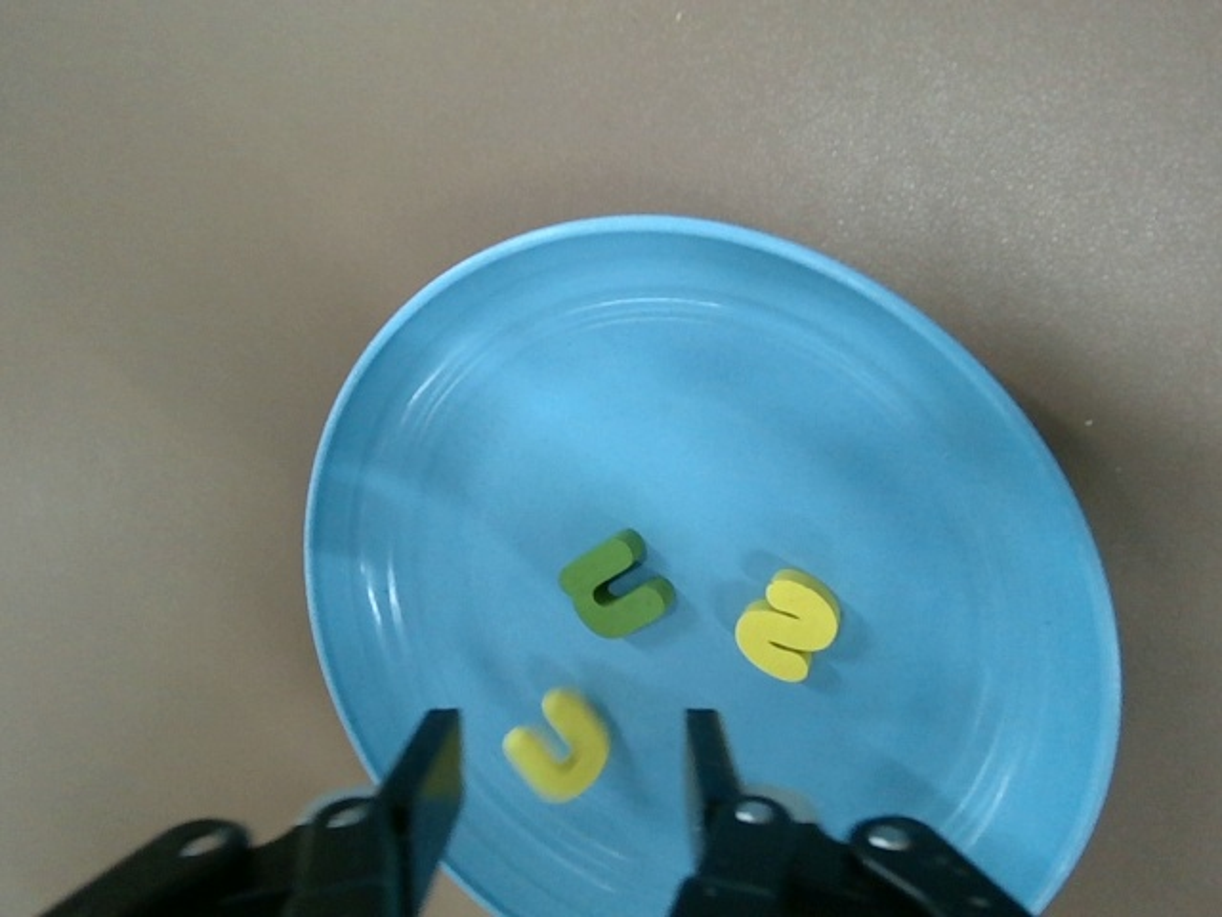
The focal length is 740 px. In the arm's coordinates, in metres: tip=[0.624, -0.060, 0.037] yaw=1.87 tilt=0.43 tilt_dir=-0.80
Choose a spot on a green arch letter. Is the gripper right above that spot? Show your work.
Green arch letter: at (594, 570)
Spot straight below the gripper: (628, 666)
Gap right in the picture ~ -0.007 m
Gap up in the picture ~ 0.028 m
Picture right, in the arm's axes = (cos(yaw), sin(yaw)) = (cos(1.87), sin(1.87)) = (-0.295, 0.956)
Picture up, in the arm's axes = (-sin(yaw), cos(yaw)) = (-0.956, -0.295)
Move = gap right * picture right + gap up * picture up = -0.007 * (-0.295, 0.956) + 0.028 * (-0.956, -0.295) = (-0.025, -0.015) m
Target = tip + move = (0.624, -0.060) + (-0.025, -0.015) = (0.599, -0.075) m
Distance to move = sqrt((-0.025)**2 + (-0.015)**2) = 0.029 m
Lined up (within 0.02 m)? 0.029 >= 0.02, so no
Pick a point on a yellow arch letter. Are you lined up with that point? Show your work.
Yellow arch letter: at (587, 751)
Spot straight below the gripper: (628, 666)
Gap right in the picture ~ -0.010 m
Gap up in the picture ~ -0.026 m
Picture right, in the arm's axes = (cos(yaw), sin(yaw)) = (cos(1.87), sin(1.87)) = (-0.295, 0.956)
Picture up, in the arm's axes = (-sin(yaw), cos(yaw)) = (-0.956, -0.295)
Move = gap right * picture right + gap up * picture up = -0.010 * (-0.295, 0.956) + (-0.026) * (-0.956, -0.295) = (0.028, -0.002) m
Target = tip + move = (0.624, -0.060) + (0.028, -0.002) = (0.652, -0.062) m
Distance to move = sqrt(0.028**2 + (-0.002)**2) = 0.028 m
Lined up (within 0.02 m)? 0.028 >= 0.02, so no
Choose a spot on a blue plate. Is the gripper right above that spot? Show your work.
Blue plate: at (667, 383)
Spot straight below the gripper: (628, 666)
Gap right in the picture ~ 0.011 m
Gap up in the picture ~ 0.076 m
Picture right, in the arm's axes = (cos(yaw), sin(yaw)) = (cos(1.87), sin(1.87)) = (-0.295, 0.956)
Picture up, in the arm's axes = (-sin(yaw), cos(yaw)) = (-0.956, -0.295)
Move = gap right * picture right + gap up * picture up = 0.011 * (-0.295, 0.956) + 0.076 * (-0.956, -0.295) = (-0.076, -0.012) m
Target = tip + move = (0.624, -0.060) + (-0.076, -0.012) = (0.548, -0.072) m
Distance to move = sqrt((-0.076)**2 + (-0.012)**2) = 0.077 m
Lined up (within 0.02 m)? 0.077 >= 0.02, so no
